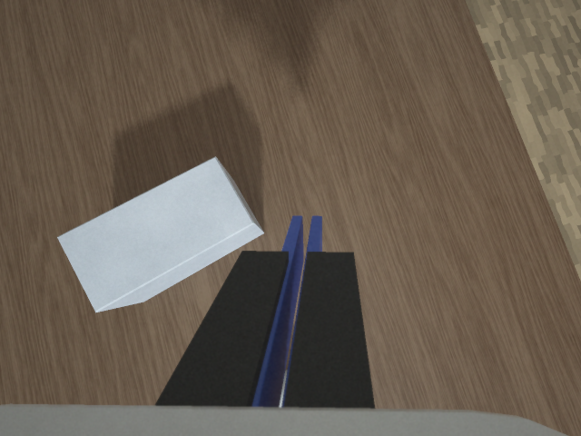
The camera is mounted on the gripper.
Operator: Is the box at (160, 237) leftward or rightward of the gripper?
Robot: Left for the box.
Operator: Relative to the gripper, is the point at (26, 48) on the left? True or false?
Robot: true
Operator: Relative to the gripper's current aim, how far over and up or down is the point at (37, 290)? I need it in cm.
Robot: Slide 18.5cm left and 6.1cm down.
Operator: Am I to the right of the point at (132, 236), meaning I should slide left? True or false?
Robot: true
Operator: Would the gripper still be short of the point at (37, 290) after advancing 7.9cm in the direction it points? True or false?
Robot: false
Operator: How far forward must the end effector still travel before its fingertips draw level with the box? I need it in cm.
Robot: 2.6cm forward.
Operator: How far ahead of your fingertips is the point at (132, 236), counting only the way the gripper faces? I need it in cm.
Robot: 2.5cm in the pointing direction.
